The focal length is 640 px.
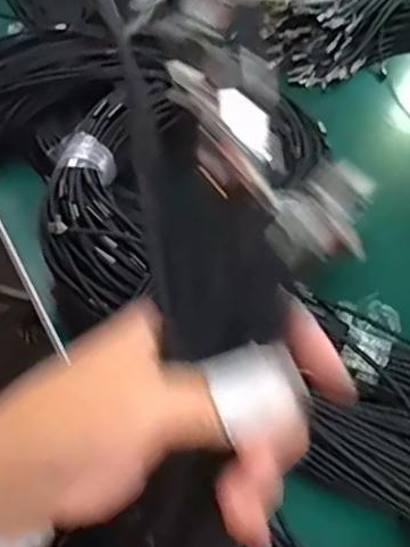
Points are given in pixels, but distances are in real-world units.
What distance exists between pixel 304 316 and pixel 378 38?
0.73 metres

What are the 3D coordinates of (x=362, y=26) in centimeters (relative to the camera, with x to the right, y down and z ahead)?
(19.7, -31.7, 86.2)

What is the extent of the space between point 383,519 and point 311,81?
549 millimetres

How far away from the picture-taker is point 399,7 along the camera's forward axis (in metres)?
0.88

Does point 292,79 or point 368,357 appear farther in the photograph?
point 292,79

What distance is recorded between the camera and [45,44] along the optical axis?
652 mm

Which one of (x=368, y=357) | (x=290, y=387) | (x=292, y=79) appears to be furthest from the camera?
(x=292, y=79)

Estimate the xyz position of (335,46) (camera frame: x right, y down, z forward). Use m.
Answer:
(0.161, -0.290, 0.852)

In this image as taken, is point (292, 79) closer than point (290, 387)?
No

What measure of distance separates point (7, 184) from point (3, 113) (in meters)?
0.07

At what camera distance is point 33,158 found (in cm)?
64.1

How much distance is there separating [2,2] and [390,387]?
2.653 feet

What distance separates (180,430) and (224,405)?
1.7 centimetres

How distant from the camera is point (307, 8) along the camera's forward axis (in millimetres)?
850

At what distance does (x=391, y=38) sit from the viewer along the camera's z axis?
0.87 m

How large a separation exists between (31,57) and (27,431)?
522 mm

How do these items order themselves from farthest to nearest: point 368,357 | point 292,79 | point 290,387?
point 292,79
point 368,357
point 290,387

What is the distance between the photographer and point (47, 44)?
0.65 meters

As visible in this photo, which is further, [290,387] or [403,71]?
[403,71]

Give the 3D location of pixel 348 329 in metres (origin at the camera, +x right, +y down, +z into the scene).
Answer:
(0.106, 0.043, 0.507)

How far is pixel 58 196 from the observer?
50.5 cm

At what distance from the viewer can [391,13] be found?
0.88 metres

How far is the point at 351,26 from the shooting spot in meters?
0.86
